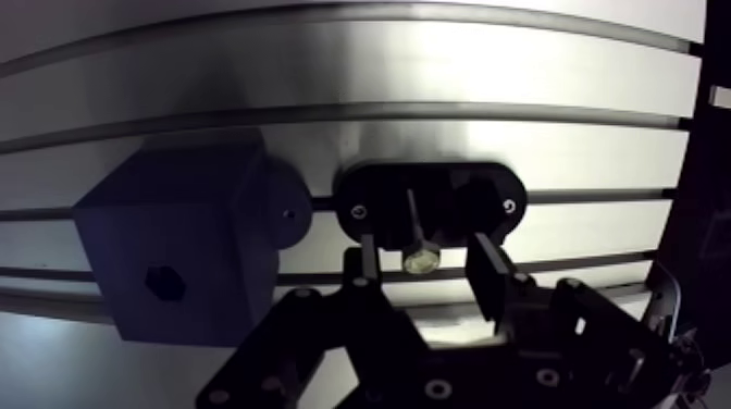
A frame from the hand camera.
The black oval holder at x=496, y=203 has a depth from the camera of 19.2cm.
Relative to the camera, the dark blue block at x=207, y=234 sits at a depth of 15.1cm.
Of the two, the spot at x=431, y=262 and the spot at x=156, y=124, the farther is the spot at x=156, y=124.
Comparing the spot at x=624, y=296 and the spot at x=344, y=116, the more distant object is the spot at x=624, y=296.
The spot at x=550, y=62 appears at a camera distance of 18.9cm.
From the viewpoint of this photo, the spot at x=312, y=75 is 19.3cm away.
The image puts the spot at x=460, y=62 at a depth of 19.0cm.
